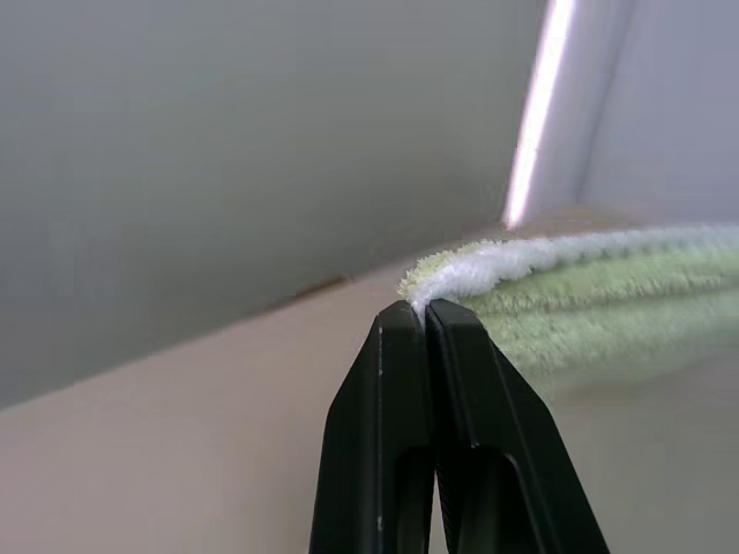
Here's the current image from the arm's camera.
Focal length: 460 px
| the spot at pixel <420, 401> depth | 6.5 cm |
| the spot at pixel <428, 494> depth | 6.1 cm |
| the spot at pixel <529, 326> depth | 11.1 cm |
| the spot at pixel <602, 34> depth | 80.5 cm |
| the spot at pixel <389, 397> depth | 6.5 cm |
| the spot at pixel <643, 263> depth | 12.3 cm |
